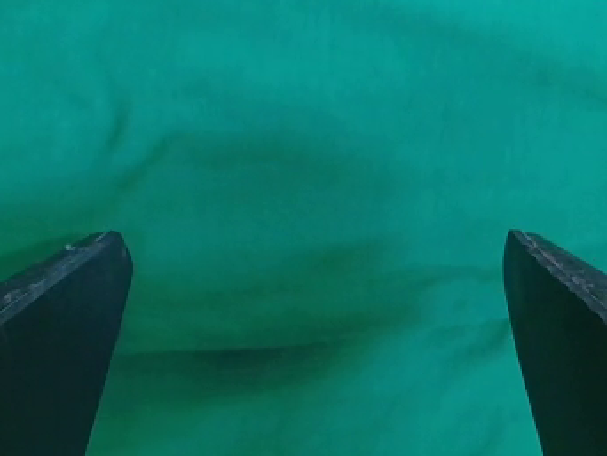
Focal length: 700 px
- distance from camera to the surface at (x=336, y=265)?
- 17.4 cm
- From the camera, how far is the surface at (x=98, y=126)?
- 15.9 cm
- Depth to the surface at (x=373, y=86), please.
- 17.3 cm
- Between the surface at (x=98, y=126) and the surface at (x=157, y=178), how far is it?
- 1.8 cm
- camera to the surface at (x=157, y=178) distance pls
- 16.2 cm
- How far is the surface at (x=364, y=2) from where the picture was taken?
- 17.2 cm
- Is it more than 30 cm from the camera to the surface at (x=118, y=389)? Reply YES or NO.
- NO
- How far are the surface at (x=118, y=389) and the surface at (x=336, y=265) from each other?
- 6.0 cm
